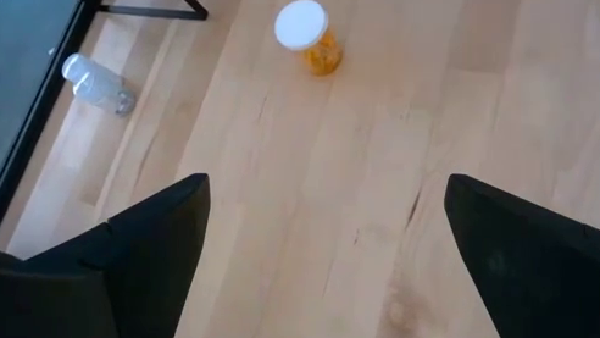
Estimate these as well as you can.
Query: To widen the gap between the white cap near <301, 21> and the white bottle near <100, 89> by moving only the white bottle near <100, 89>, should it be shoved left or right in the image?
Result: left
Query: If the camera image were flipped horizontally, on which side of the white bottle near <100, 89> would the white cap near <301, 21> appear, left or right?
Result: left
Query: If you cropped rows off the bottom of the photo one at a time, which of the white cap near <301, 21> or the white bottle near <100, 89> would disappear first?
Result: the white bottle
